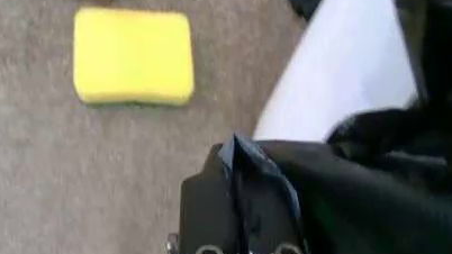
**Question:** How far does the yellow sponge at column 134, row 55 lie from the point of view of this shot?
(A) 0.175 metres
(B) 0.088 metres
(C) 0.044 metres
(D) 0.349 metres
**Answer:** D

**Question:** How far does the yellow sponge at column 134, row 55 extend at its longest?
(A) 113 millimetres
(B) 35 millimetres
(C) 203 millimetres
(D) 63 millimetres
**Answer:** A

